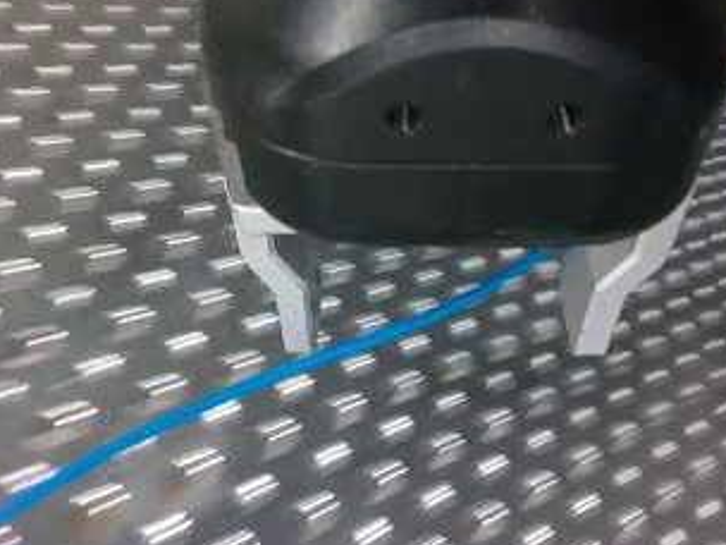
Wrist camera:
Prompt: How much more remote from the camera is the spot at pixel (132, 144) than the spot at pixel (225, 452)? Round it.
Response: 2 inches.

Prompt: How far into the scene is the spot at pixel (700, 190), counting from the camera? Round it.
Response: 13 inches.

Prompt: Estimate how far from the lens the spot at pixel (5, 316) is. Round it.
Response: 6 inches.

Prompt: Which sits closer to the camera, the spot at pixel (237, 469) or the spot at pixel (371, 288), in this frame?
Response: The spot at pixel (237, 469).

Prompt: If I'm looking through this camera, how far away is the spot at pixel (653, 474)? Round it.
Response: 8 inches.

